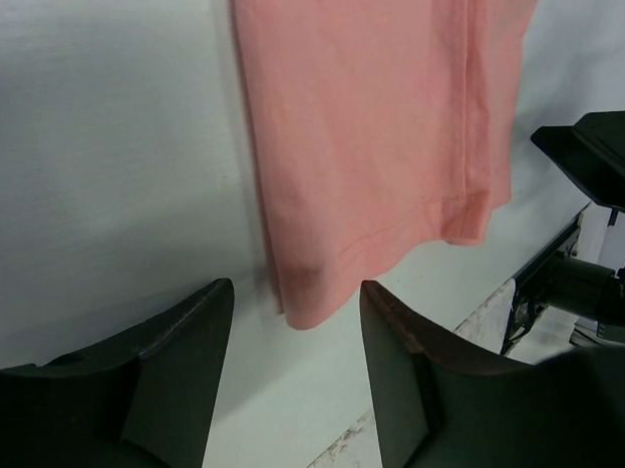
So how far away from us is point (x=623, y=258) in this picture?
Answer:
approx. 66.4 centimeters
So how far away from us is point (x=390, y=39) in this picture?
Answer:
approx. 17.1 centimeters
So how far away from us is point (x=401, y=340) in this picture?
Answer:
approx. 8.8 centimeters
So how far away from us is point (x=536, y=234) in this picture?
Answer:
approx. 40.8 centimeters
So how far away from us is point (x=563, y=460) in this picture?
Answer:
approx. 3.9 centimeters
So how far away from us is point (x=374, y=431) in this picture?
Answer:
approx. 27.2 centimeters
